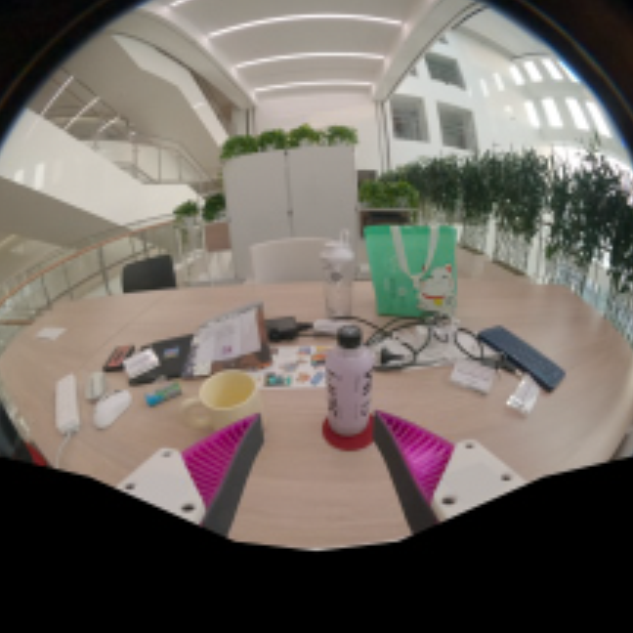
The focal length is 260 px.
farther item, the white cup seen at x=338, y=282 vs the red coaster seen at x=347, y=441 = white cup
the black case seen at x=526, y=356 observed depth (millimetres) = 472
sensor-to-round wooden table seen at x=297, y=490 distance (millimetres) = 281
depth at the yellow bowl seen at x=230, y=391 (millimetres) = 414
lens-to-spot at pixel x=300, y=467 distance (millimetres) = 317
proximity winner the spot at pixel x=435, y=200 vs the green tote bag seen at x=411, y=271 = green tote bag seen at x=411, y=271
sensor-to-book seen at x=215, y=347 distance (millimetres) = 603
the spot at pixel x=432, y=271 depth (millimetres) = 643
